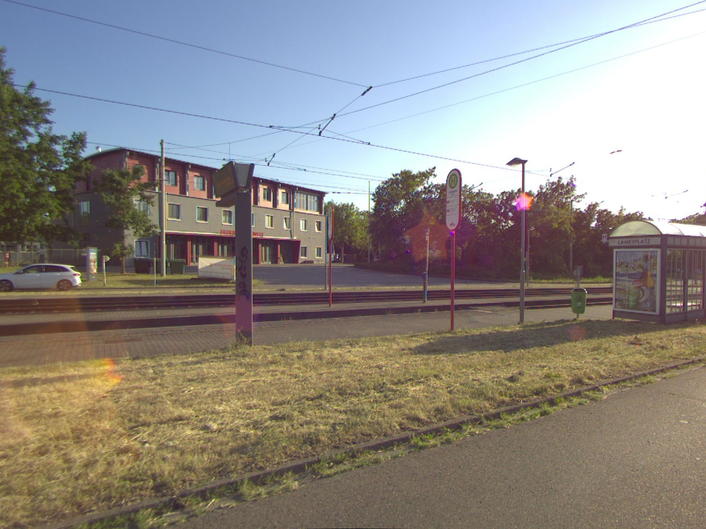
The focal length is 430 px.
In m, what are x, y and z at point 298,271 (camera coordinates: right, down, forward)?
(-5.72, 0.70, 46.21)

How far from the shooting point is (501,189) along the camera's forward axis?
202 ft

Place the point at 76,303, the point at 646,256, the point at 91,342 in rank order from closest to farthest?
the point at 91,342 → the point at 646,256 → the point at 76,303

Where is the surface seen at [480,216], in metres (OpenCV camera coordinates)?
(19.41, -7.06, 66.01)

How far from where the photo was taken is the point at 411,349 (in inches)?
304

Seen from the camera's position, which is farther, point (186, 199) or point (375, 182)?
point (375, 182)

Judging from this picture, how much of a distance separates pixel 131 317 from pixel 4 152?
28807 millimetres

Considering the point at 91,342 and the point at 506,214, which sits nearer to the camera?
the point at 91,342

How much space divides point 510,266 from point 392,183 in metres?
19.1

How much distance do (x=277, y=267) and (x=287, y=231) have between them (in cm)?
2109

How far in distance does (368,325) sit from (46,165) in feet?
110

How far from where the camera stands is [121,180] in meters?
33.8

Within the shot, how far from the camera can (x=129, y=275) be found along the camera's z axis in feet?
109

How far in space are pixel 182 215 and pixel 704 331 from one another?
51.4 m

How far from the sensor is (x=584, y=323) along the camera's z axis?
11.1 m

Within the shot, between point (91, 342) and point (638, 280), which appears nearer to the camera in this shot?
point (91, 342)

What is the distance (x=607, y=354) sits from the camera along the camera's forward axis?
23.4 feet

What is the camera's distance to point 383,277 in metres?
46.3

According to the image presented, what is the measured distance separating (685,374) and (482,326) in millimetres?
4574

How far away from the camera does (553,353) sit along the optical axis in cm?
734

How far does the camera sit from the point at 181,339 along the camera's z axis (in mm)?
8596

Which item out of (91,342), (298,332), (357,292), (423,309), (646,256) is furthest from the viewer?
(357,292)

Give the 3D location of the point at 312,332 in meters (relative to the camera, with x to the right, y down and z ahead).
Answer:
(-0.90, 1.47, 9.74)
